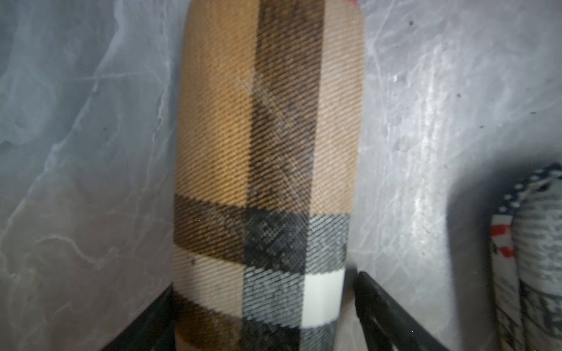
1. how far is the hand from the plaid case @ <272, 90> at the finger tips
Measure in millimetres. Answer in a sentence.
Distance from the claw tips to the plaid case @ <272, 90> is estimated at 82 mm.
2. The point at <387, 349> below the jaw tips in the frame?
Yes.
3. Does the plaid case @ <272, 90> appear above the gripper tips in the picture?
Yes.
